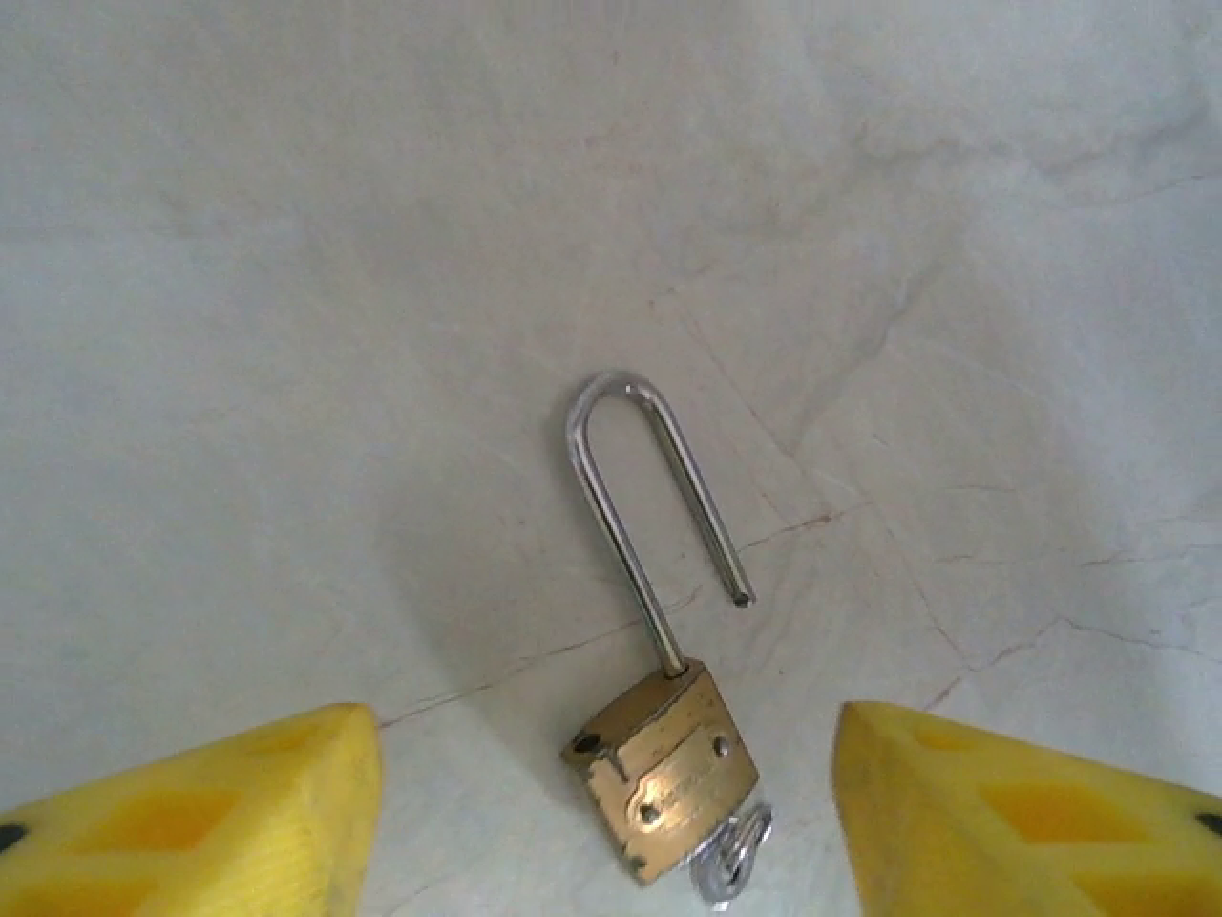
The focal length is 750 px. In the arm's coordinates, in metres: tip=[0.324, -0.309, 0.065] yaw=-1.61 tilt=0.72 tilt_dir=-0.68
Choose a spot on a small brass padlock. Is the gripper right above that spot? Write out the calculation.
Small brass padlock: at (663, 763)
Spot straight below the gripper: (498, 689)
Offset right in the picture ≈ 0.024 m
Offset up in the picture ≈ -0.012 m
Picture right, in the arm's axes = (cos(yaw), sin(yaw)) = (cos(-1.61), sin(-1.61)) = (-0.039, -0.999)
Picture up, in the arm's axes = (-sin(yaw), cos(yaw)) = (0.999, -0.039)
Move = offset right · picture right + offset up · picture up = 0.024 · (-0.039, -0.999) + (-0.012) · (0.999, -0.039) = (-0.013, -0.024) m
Target = tip + move = (0.324, -0.309) + (-0.013, -0.024) = (0.311, -0.333) m
Distance to move = √((-0.013)² + (-0.024)²) = 0.027 m
Lined up (within 0.02 m)? 0.027 ≥ 0.02, so no
